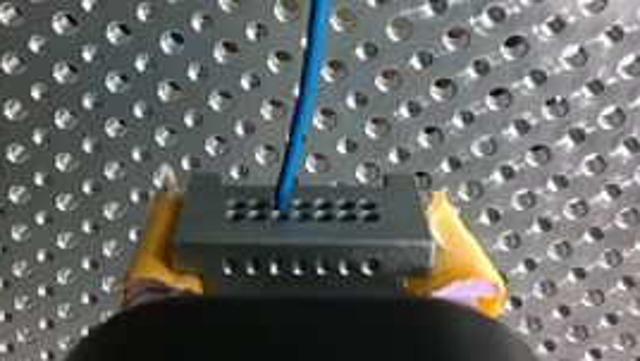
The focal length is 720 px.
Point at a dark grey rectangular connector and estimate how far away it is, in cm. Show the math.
Position in the image: (340, 245)
Edge pixels: (175, 234), (431, 237)
Span in the image = √((431 − 175)² + (237 − 234)²) = 256 px
Physical span ≈ 4.1 cm
Depth = focal length × physical span / span in the image = 720 × 4.1 / 256 = 11.5 cm
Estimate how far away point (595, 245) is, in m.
0.28
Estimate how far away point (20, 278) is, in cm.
32.4
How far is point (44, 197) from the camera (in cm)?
30.2
